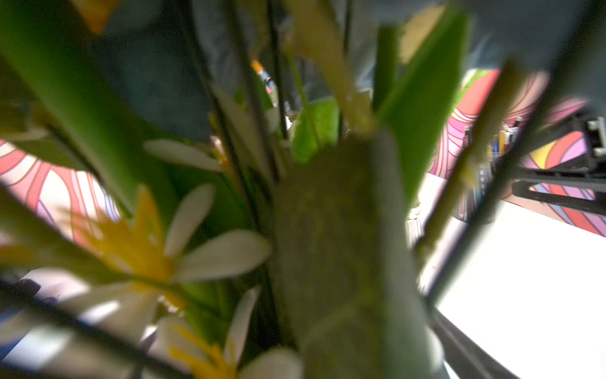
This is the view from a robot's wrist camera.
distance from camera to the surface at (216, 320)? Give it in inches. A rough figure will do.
3
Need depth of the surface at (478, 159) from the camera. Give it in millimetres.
68
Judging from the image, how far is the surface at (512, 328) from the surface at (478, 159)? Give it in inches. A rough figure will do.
13
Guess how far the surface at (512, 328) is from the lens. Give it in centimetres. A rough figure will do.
27
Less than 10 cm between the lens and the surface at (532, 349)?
nope
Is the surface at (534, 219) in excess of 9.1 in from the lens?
yep
